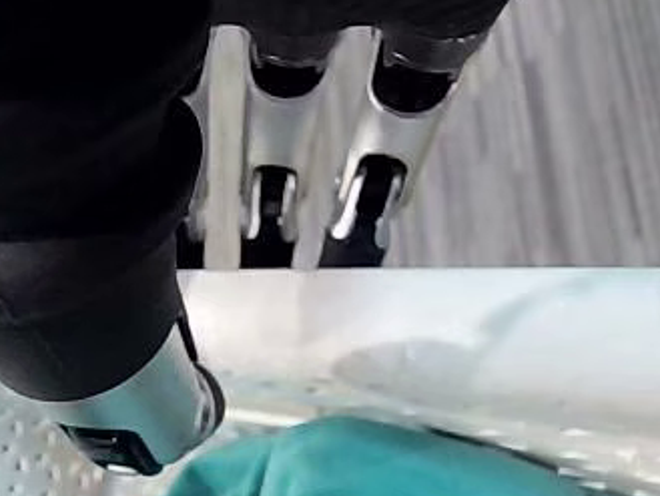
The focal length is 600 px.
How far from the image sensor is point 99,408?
75 millimetres

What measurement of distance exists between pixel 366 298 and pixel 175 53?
0.070 meters

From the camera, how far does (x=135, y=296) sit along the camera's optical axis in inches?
2.61

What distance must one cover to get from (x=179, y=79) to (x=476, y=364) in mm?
73

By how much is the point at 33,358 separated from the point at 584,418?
0.295 ft

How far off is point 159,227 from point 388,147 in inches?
3.39

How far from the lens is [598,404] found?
0.105m

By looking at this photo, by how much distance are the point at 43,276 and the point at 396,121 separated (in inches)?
3.88

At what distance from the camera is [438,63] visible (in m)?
0.125

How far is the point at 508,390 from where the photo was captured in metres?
0.109

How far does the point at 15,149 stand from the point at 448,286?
80 mm

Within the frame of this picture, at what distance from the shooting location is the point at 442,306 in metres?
0.111

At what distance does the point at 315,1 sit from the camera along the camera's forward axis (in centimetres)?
8.5

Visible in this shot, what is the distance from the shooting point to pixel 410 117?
0.456ft

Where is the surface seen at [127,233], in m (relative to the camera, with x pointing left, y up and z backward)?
(0.020, 0.002, -0.059)

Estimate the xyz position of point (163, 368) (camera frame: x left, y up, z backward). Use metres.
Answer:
(0.022, -0.016, -0.079)

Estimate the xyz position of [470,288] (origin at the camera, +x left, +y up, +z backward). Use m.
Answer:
(-0.023, -0.007, -0.110)

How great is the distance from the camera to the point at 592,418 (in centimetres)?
10.8
